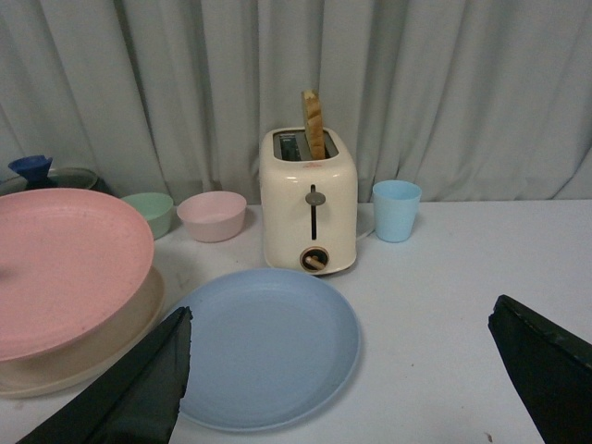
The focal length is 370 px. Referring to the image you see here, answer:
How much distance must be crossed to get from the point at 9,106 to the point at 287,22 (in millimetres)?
471

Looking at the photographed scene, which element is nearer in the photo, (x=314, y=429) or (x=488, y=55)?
(x=314, y=429)

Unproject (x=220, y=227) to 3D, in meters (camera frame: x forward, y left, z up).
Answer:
(0.607, 0.125, -0.001)

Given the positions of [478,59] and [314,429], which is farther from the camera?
[478,59]

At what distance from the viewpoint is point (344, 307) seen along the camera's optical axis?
446 millimetres

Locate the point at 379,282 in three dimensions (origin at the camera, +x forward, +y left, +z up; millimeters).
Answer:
(520, -117, -79)

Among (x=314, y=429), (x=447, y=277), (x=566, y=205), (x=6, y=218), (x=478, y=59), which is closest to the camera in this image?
(x=314, y=429)

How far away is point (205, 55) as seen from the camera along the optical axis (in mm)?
573

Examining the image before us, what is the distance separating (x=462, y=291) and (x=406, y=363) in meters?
0.159

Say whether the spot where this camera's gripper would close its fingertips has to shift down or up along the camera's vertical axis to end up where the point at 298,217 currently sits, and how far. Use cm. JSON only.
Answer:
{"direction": "up", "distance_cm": 3.4}

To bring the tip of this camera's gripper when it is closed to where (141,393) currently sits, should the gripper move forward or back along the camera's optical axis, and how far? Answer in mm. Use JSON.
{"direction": "back", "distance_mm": 23}

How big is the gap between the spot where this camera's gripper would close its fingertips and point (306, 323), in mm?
359

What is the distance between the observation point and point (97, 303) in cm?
37.6

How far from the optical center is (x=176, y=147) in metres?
0.651

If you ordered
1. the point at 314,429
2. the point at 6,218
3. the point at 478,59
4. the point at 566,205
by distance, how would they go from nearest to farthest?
the point at 314,429
the point at 6,218
the point at 478,59
the point at 566,205

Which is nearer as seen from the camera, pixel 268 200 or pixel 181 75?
pixel 268 200

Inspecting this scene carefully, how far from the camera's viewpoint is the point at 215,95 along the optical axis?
1.933ft

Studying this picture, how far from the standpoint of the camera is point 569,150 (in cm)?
66.0

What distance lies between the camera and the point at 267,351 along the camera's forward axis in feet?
1.347

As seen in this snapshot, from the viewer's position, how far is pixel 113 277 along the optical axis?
0.406 m

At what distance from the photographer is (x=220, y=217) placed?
2.229 feet

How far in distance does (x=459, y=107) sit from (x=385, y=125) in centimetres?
12.2

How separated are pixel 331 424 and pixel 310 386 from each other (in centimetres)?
4.1

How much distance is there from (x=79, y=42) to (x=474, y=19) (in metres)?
0.582

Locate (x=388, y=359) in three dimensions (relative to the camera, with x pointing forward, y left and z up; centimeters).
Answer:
(40.4, -10.2, -14.6)

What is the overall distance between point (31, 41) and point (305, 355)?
0.597 meters

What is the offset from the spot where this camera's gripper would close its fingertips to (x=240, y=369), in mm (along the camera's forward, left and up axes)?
(290, 67, -130)
